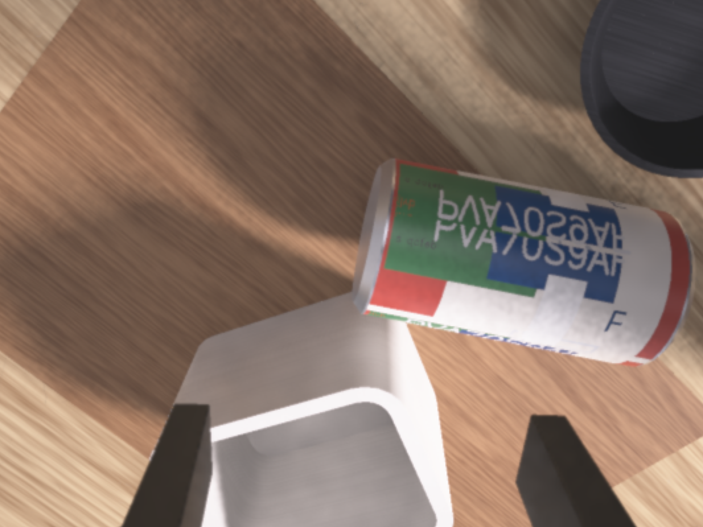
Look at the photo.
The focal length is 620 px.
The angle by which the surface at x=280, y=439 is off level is 0 deg.
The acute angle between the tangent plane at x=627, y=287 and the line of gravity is 67 deg.
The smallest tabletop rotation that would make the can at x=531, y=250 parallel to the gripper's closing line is 8 deg.
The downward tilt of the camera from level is 63 deg.
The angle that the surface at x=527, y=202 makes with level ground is 70 deg.
